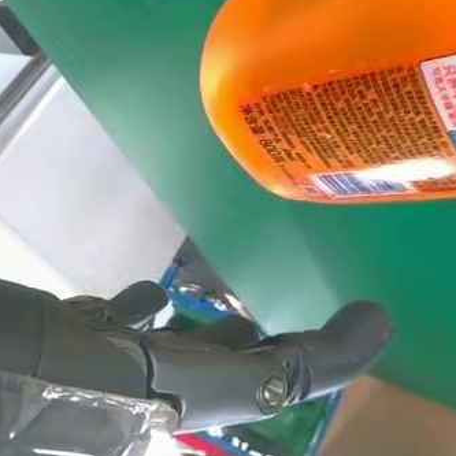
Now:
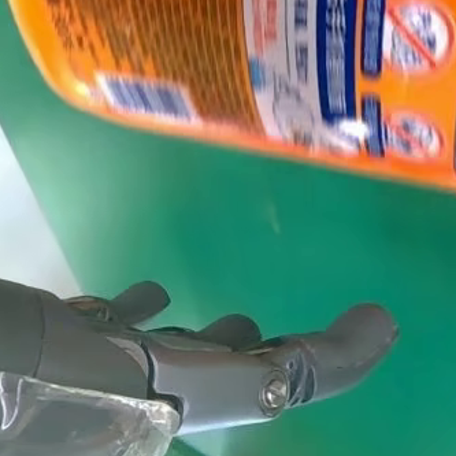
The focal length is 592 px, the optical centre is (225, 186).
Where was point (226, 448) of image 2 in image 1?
hidden
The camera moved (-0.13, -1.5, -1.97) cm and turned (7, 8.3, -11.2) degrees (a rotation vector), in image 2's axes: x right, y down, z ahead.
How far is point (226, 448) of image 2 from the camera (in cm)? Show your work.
Match in image 1: hidden, so can't triangulate
Depth by eye: about 57.2 cm
